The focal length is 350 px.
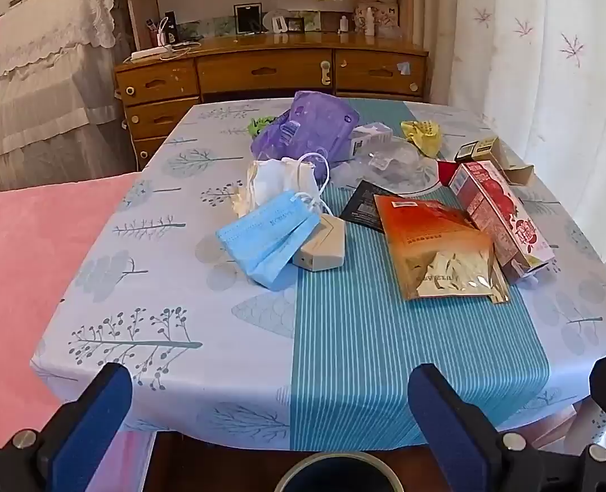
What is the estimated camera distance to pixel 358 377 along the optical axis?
0.798 ft

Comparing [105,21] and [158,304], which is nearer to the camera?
[158,304]

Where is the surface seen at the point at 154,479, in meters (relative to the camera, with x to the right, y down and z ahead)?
(-0.274, 0.446, 0.506)

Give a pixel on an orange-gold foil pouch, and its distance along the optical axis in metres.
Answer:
(435, 251), 0.316 metres

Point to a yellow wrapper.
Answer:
(421, 136)

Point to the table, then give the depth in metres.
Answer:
[211,341], 0.266 metres

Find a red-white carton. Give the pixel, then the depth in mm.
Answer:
(500, 212), 314 mm

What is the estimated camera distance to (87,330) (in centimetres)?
26.8

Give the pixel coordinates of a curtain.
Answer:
(576, 60)

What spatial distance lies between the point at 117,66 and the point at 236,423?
1.36m

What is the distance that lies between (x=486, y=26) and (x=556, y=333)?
818 mm

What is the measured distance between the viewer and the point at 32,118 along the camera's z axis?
1065 millimetres

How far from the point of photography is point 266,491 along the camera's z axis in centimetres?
68.4

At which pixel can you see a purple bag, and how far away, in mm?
[309,125], 429 mm

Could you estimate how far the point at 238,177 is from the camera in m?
0.46

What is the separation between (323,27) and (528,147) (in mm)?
1228

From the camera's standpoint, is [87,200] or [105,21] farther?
[105,21]

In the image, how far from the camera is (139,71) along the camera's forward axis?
3.583 ft

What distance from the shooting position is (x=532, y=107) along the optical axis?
56.2 centimetres

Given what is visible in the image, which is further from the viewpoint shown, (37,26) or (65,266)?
(37,26)

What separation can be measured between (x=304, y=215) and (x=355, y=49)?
1010 millimetres

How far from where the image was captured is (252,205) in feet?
1.10

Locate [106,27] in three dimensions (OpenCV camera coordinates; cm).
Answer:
(-77.7, -94.0, 106.1)
